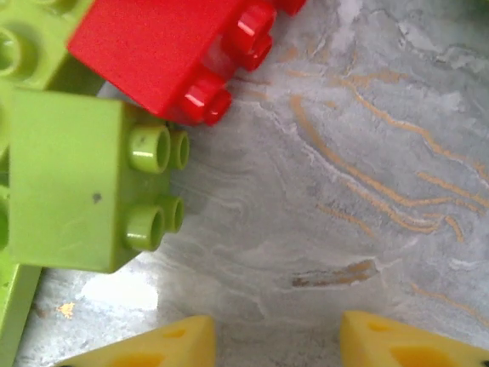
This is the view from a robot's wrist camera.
how far is the hand from the lime green lego at (x=93, y=159) at the finger tips
[centimetres] Just the number. 6.5
What lateral offset do the fingertips have to make up to be aligned with the longer lime brick at (x=18, y=278)? [centimetres] left by 6.4
Homework: in the wrist camera image, how far above or below the gripper axis is the longer lime brick at (x=18, y=278)? [centimetres] up by 2.0
